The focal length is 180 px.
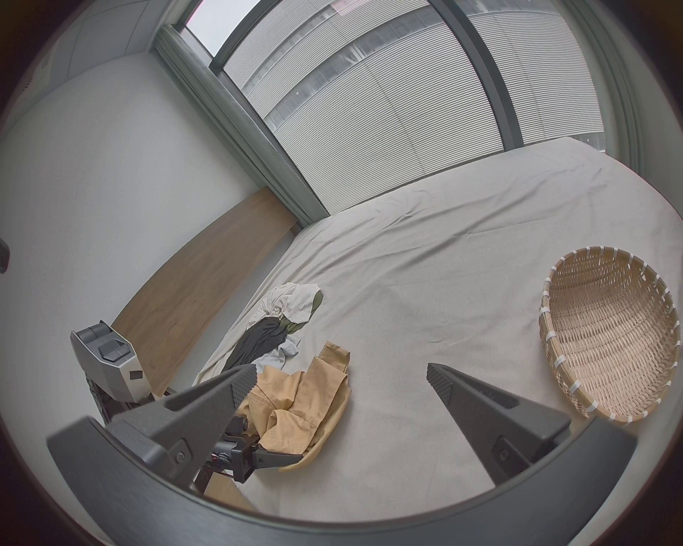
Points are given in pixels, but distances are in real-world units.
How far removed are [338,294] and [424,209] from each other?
0.481 m

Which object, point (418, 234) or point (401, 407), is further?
point (418, 234)

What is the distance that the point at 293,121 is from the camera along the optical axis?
1.061m

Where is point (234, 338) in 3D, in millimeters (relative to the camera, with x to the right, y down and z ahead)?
(-505, 309, 778)

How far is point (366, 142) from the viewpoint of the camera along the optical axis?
3.371 feet

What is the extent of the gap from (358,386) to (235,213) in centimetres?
125.1

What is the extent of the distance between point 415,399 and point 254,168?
1612 millimetres

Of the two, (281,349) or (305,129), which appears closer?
(281,349)

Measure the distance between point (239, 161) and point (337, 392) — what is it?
165.1 cm

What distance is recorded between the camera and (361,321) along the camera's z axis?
0.455m

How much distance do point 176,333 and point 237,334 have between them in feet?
1.117

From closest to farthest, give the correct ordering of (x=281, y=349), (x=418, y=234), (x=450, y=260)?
(x=450, y=260)
(x=281, y=349)
(x=418, y=234)

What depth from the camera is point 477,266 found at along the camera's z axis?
361mm

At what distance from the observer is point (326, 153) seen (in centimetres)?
116.0

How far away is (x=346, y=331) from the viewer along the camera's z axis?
459 millimetres

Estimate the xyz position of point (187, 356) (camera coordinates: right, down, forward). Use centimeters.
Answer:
(-79.4, 42.8, 73.6)

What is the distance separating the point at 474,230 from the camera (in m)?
0.438

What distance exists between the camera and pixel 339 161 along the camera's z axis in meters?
1.177

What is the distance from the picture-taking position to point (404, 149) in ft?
3.209

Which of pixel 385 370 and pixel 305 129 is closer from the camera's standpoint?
pixel 385 370

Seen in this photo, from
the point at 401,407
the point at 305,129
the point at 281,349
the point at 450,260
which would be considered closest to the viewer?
the point at 401,407

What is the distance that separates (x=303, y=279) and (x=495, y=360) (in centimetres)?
72.1

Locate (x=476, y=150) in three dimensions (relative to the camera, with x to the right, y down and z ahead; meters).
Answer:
(0.817, -0.737, 0.812)
